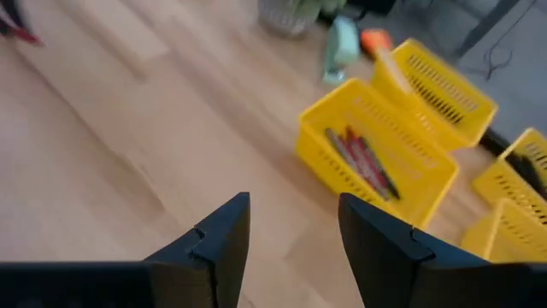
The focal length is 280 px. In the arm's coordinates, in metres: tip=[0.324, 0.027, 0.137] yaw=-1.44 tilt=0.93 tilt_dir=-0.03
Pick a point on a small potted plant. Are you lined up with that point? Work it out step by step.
Small potted plant: at (287, 16)
Where the gripper would land if it went straight down: (246, 270)
Offset right in the image ≈ 0.035 m
Offset up in the image ≈ 0.325 m
Image right, in the arm's axes = (cos(yaw), sin(yaw)) = (cos(-1.44), sin(-1.44)) = (0.130, -0.991)
Image up, in the arm's axes = (-sin(yaw), cos(yaw)) = (0.991, 0.130)
Move = offset right × image right + offset up × image up = 0.035 × (0.130, -0.991) + 0.325 × (0.991, 0.130) = (0.327, 0.008) m
Goal = tip + move = (0.324, 0.027) + (0.327, 0.008) = (0.651, 0.035) m
Length of the move = √(0.327² + 0.008²) = 0.327 m
Lined up (within 0.02 m)? 0.327 ≥ 0.02, so no
